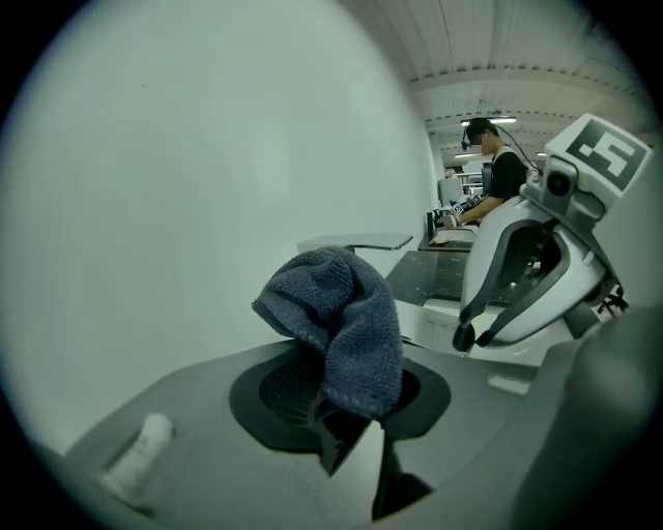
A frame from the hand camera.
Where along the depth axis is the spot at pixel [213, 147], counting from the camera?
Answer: 0.109 m or so.
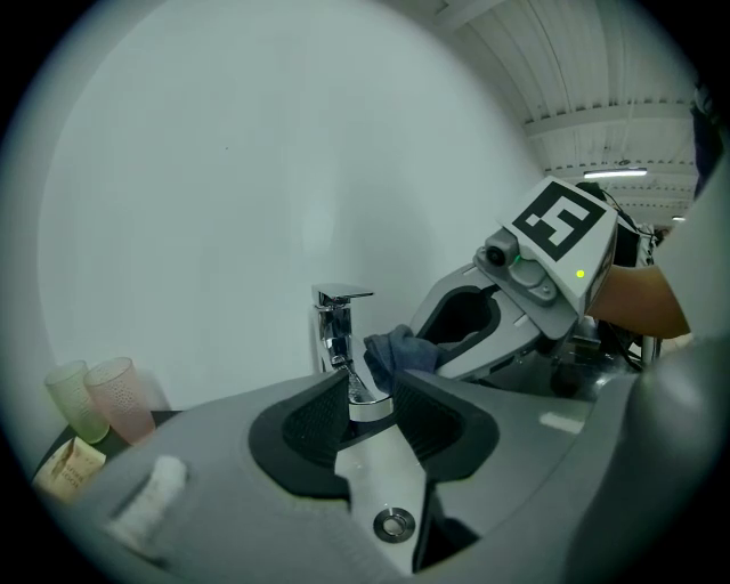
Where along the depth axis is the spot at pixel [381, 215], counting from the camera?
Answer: 0.301 m or so.
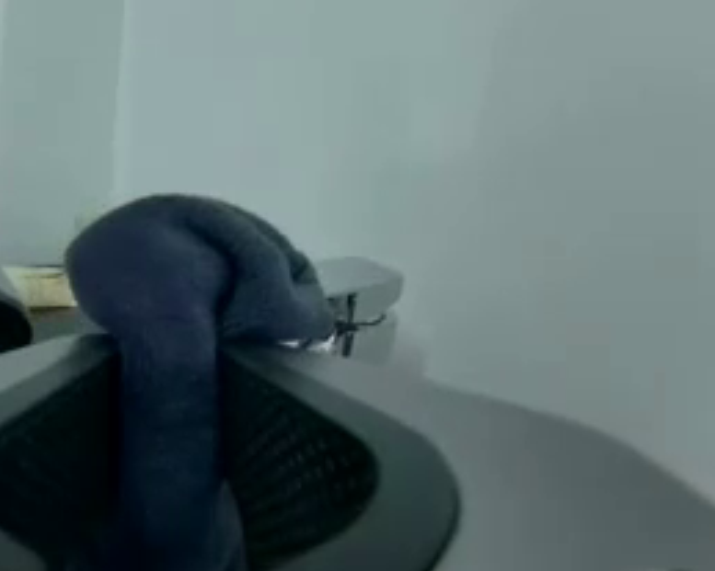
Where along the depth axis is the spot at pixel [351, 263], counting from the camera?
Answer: 0.262 m or so.
